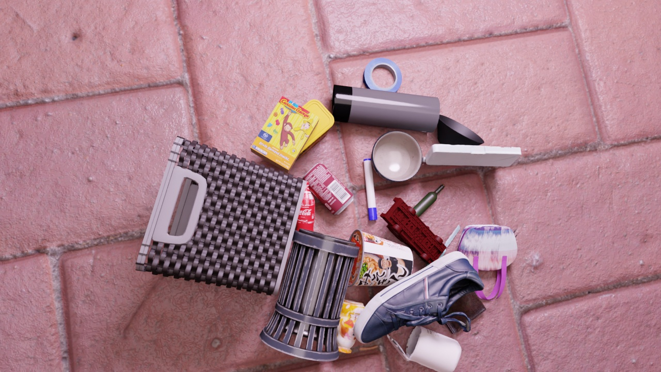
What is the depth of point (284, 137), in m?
0.952
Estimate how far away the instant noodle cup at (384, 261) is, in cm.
102.8
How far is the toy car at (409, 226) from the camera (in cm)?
106.3
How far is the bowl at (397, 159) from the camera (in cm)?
108.7
